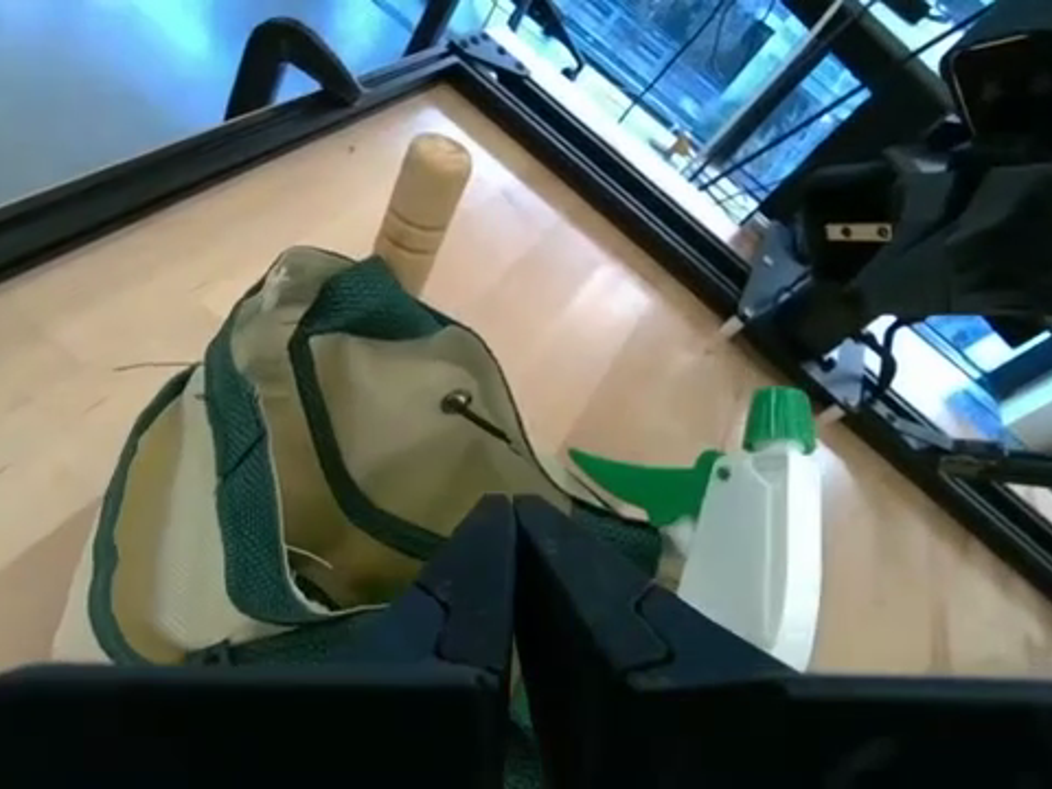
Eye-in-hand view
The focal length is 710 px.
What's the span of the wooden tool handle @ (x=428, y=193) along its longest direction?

3.9 centimetres, roughly.

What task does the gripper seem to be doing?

Handling a fabric tool bag

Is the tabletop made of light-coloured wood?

Yes, the tabletop looks like light-coloured wood.

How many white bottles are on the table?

One

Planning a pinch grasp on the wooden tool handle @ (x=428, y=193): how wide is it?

Somewhere near 1.7 centimetres.

